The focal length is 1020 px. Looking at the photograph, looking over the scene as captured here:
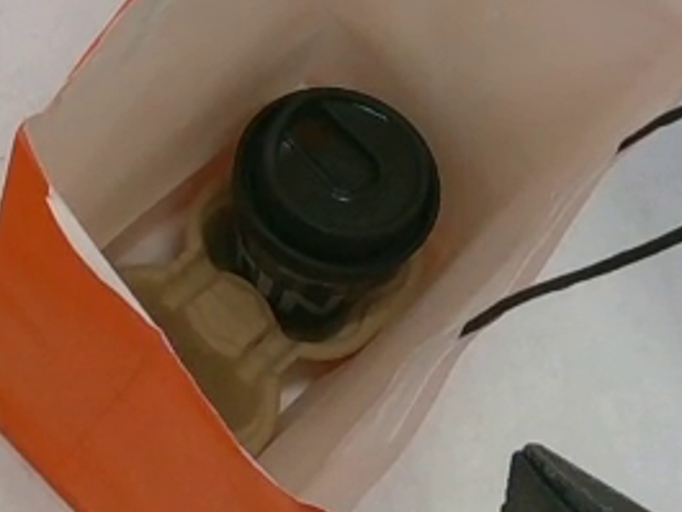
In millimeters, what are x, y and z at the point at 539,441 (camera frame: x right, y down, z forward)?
(105, 100, 546)

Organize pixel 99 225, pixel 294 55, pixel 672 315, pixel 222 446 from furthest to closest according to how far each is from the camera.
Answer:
pixel 672 315, pixel 294 55, pixel 99 225, pixel 222 446

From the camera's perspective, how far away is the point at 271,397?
1.514 feet

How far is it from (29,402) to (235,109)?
156mm

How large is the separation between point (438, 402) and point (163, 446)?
0.942 feet

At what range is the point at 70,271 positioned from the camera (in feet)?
0.726

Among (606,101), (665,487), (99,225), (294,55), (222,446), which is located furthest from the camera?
(665,487)

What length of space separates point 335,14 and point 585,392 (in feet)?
0.859

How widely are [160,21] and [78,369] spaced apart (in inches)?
3.80

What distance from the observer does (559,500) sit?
0.394 ft

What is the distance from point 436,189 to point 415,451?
15.2cm

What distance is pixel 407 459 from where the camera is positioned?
0.513 m

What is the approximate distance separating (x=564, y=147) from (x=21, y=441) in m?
0.250

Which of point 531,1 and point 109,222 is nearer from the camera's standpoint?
point 531,1

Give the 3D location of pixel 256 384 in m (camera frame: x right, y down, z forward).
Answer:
(-0.039, 0.059, 0.458)

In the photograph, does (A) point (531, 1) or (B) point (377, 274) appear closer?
(A) point (531, 1)

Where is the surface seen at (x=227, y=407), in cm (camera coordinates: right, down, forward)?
(-5.2, 7.0, 45.7)

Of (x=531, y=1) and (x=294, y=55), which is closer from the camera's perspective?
(x=531, y=1)

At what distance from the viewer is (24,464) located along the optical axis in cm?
44.0

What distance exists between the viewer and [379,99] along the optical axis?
459 mm

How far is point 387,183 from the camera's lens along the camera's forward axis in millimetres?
420

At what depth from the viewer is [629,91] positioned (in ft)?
1.155

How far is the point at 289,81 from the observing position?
45.5 centimetres
